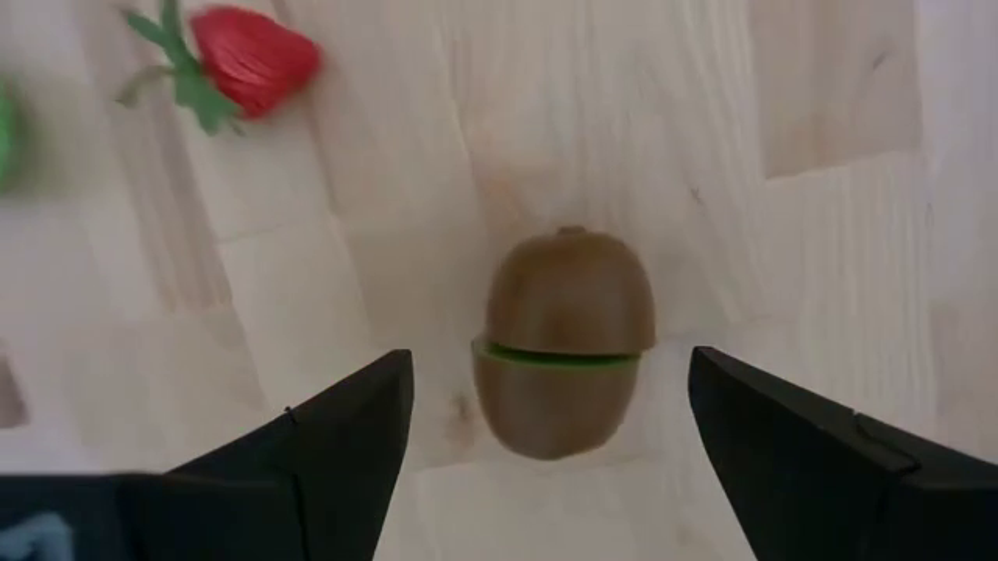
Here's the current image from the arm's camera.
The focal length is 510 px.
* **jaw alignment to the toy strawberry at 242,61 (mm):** left 82, then up 64
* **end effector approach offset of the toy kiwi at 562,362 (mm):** 26
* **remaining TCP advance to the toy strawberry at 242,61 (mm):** 55
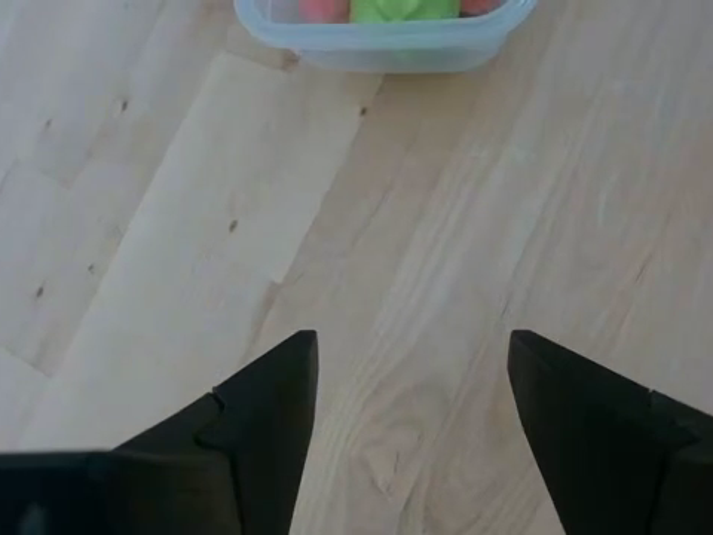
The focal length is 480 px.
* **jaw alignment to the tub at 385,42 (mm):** left 6, then up 75
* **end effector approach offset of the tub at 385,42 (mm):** 105
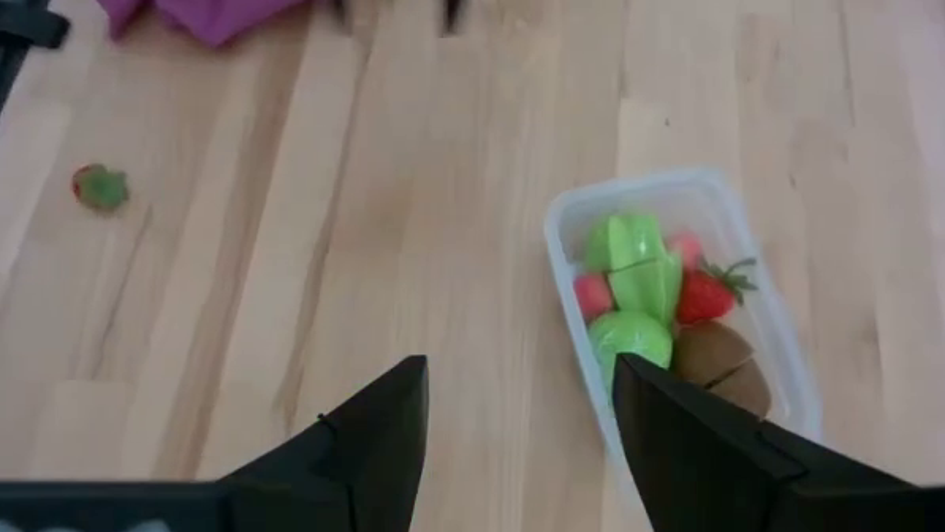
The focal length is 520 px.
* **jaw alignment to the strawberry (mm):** left 240, then up 3
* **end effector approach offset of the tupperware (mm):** 190
